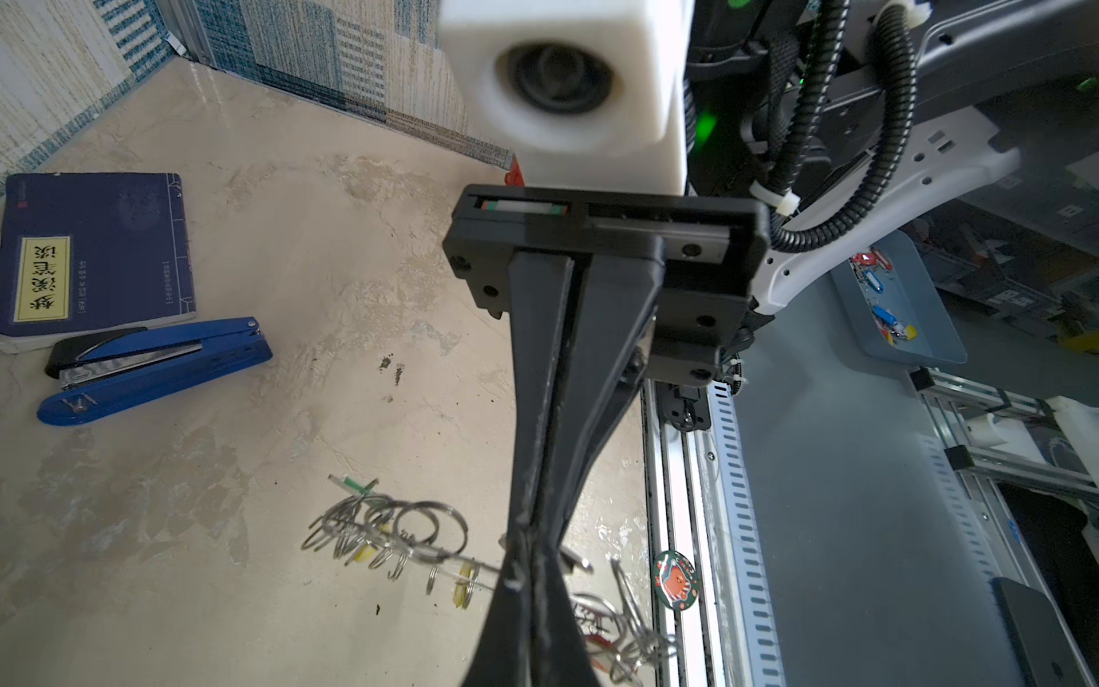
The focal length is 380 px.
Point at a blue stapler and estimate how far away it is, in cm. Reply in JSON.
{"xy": [116, 368], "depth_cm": 32.3}
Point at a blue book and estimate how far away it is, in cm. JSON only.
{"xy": [93, 232], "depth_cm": 38.3}
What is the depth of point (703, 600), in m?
0.39
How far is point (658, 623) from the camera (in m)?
0.37
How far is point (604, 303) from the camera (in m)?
0.11
